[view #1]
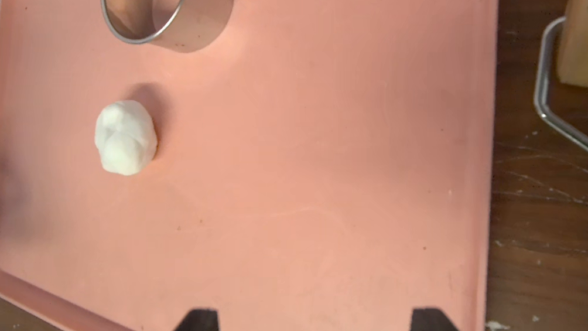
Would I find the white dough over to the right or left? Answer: left
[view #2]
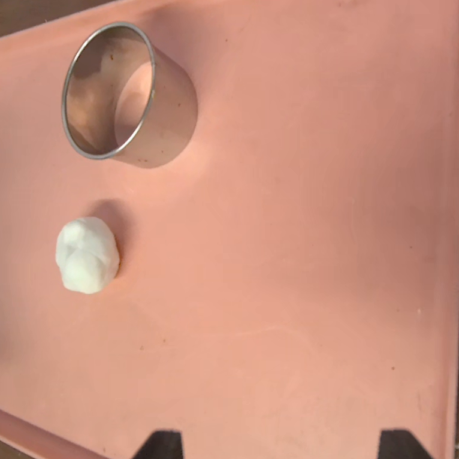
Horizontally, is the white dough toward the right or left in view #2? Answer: left
